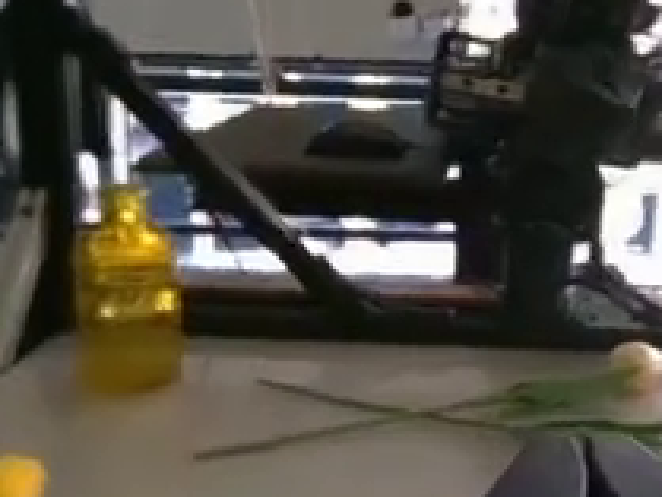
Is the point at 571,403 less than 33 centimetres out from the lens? No.
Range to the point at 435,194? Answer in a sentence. Along the camera's viewing axis, the point at 435,194 is 115.7 centimetres out.
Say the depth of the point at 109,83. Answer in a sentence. Measured from the camera, the point at 109,83 is 76.9 centimetres away.
